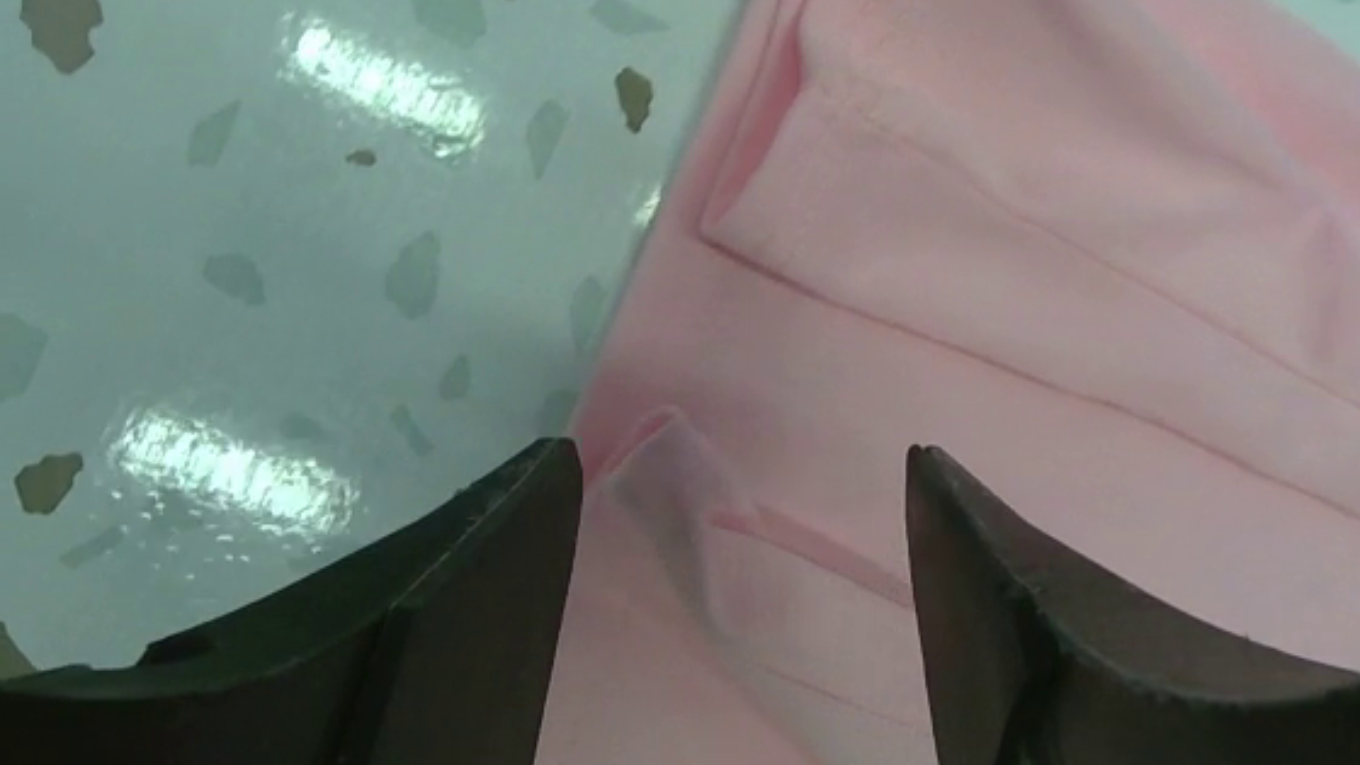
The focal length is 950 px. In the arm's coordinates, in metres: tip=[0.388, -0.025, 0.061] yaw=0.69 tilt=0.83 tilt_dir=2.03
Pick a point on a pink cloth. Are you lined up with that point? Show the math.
Pink cloth: at (1028, 202)
Going straight down, the gripper lands at: (691, 418)
Gap right in the picture ≈ 0.076 m
Gap up in the picture ≈ 0.046 m
Picture right, in the arm's axes = (cos(yaw), sin(yaw)) = (cos(0.69), sin(0.69)) = (0.771, 0.637)
Picture up, in the arm's axes = (-sin(yaw), cos(yaw)) = (-0.637, 0.771)
Move = gap right × picture right + gap up × picture up = 0.076 × (0.771, 0.637) + 0.046 × (-0.637, 0.771) = (0.029, 0.084) m
Goal = tip + move = (0.388, -0.025) + (0.029, 0.084) = (0.417, 0.059) m
Length of the move = √(0.029² + 0.084²) = 0.089 m
Lined up (within 0.02 m)? 0.089 ≥ 0.02, so no
